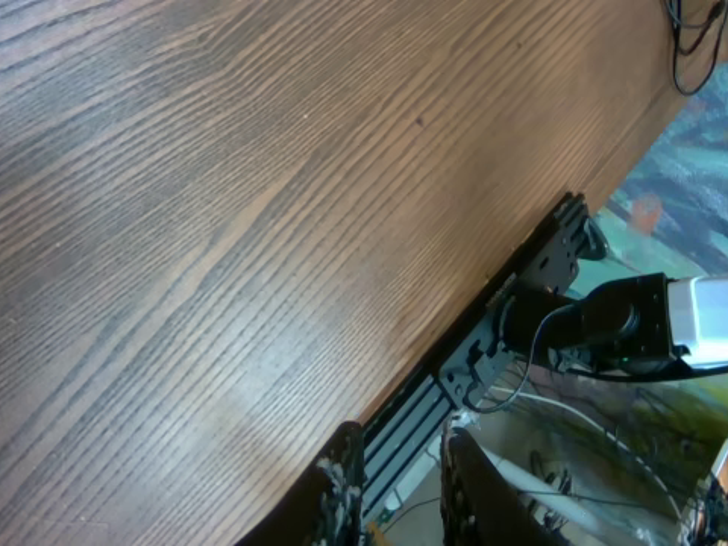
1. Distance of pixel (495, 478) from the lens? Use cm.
Estimated at 6.9 centimetres.
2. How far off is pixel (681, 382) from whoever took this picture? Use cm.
The depth is 129.7 centimetres.
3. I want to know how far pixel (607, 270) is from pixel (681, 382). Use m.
Around 0.422 metres, point to point.
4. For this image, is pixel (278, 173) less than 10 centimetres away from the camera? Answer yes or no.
No
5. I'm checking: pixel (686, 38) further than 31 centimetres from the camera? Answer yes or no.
Yes
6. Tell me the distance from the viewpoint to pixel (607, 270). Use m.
The depth is 1.209 metres.
